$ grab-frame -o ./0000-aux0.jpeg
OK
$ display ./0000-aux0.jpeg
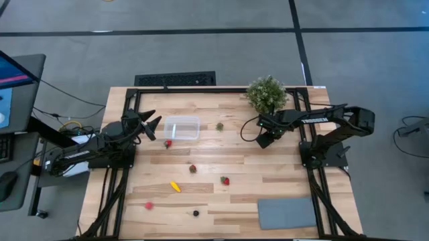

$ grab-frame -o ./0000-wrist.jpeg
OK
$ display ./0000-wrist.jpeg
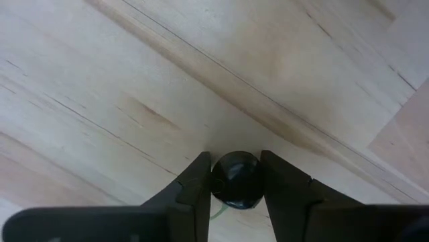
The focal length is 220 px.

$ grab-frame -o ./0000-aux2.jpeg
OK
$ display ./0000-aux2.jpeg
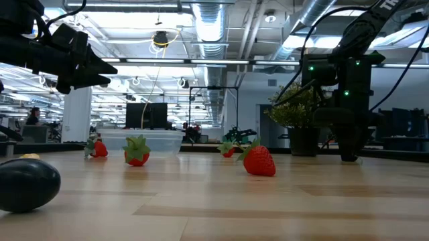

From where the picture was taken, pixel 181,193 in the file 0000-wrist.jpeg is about 6.4 centimeters away.
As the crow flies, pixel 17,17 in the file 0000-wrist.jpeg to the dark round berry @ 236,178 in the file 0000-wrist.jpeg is 10.9 centimeters.
